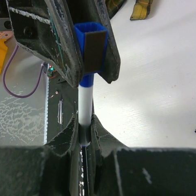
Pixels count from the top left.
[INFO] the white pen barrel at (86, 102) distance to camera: 10 centimetres.
